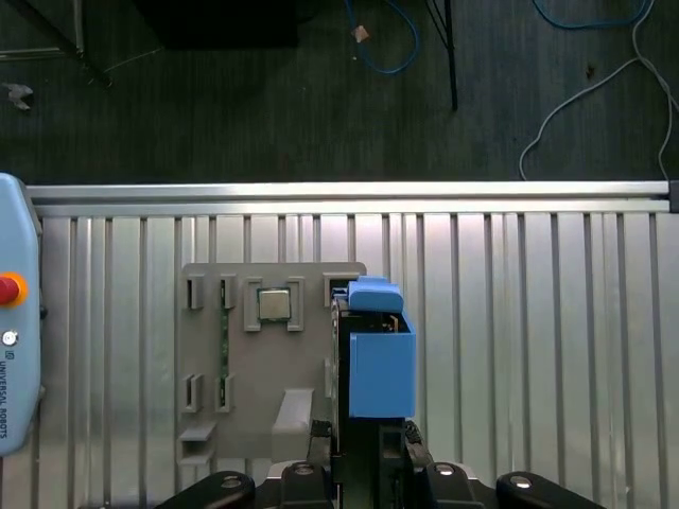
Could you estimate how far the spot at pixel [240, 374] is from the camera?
Looks like 0.463 meters.
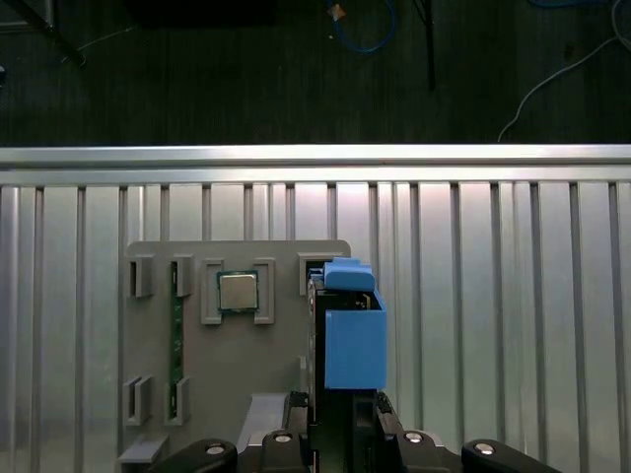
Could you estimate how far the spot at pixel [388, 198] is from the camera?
Looks like 0.375 meters.
